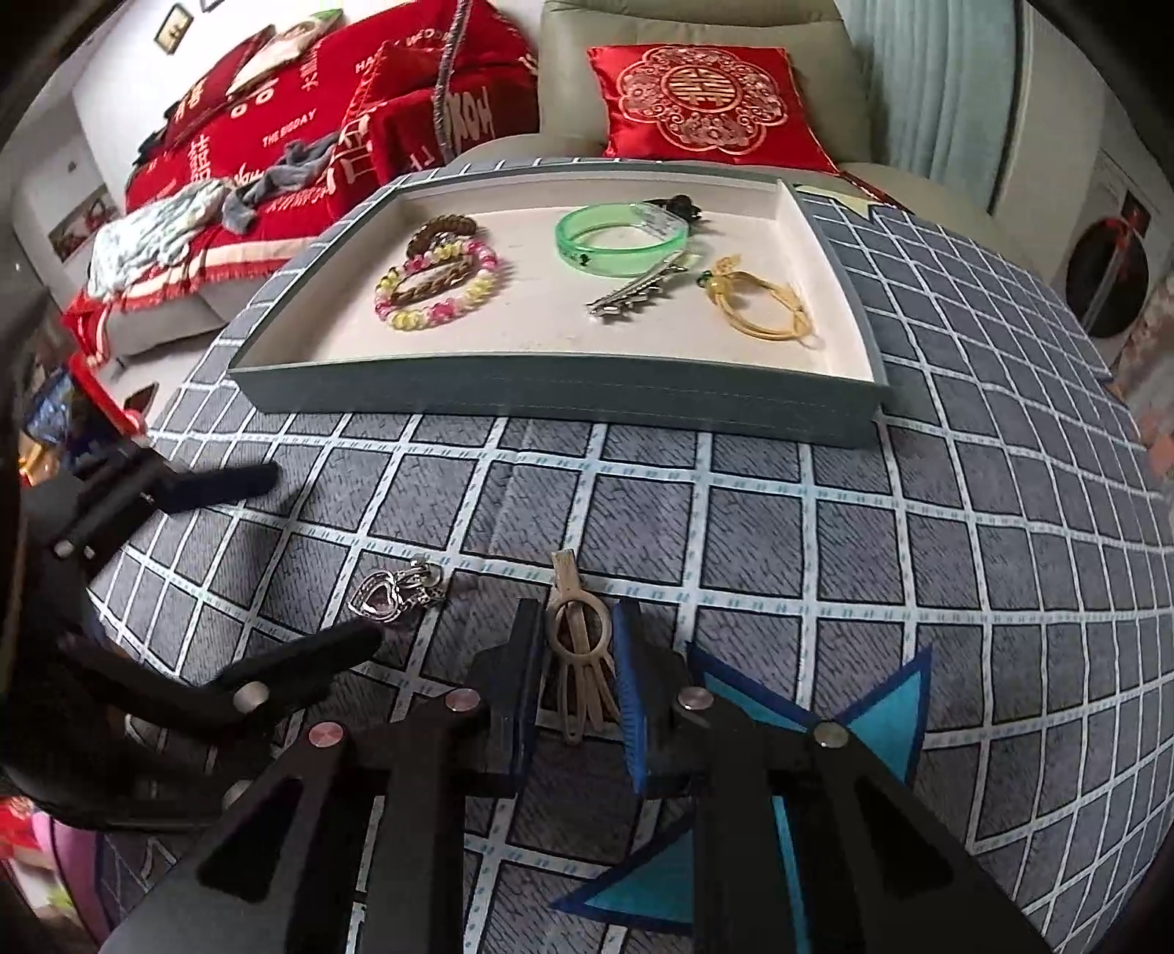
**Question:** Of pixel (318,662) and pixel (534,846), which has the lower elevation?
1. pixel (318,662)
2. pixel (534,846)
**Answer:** 2

